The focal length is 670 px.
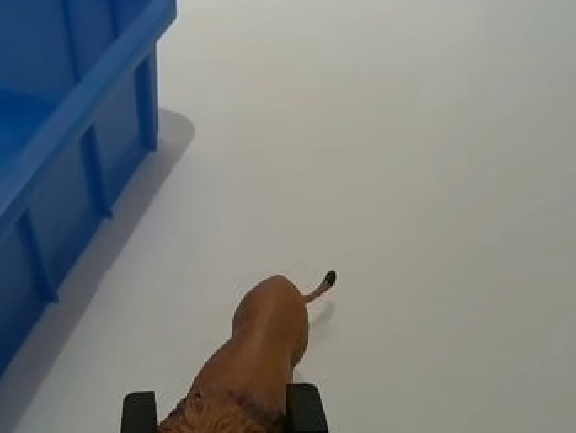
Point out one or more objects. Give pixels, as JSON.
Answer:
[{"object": "brown lion toy", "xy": [260, 329]}]

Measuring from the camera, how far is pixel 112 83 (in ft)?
0.765

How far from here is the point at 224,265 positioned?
0.268m

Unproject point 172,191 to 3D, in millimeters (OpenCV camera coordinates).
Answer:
(-52, -11, 293)

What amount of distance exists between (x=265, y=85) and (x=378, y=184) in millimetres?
87

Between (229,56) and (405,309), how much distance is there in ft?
0.589

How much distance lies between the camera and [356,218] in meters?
0.294

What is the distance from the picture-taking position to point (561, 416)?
0.785 feet

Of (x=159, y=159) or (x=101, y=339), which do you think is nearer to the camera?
(x=101, y=339)

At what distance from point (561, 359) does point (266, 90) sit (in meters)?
0.188

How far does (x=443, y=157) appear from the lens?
327mm

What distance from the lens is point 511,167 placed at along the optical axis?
0.327 meters

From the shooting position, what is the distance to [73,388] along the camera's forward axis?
22.3cm

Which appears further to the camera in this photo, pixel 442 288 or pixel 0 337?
pixel 442 288

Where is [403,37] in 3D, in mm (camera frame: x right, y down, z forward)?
(65, -102, 395)

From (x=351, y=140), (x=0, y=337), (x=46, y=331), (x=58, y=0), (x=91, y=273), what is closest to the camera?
(x=0, y=337)

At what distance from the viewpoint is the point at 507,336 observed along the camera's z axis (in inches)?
10.25

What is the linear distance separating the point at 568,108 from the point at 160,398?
0.851 ft
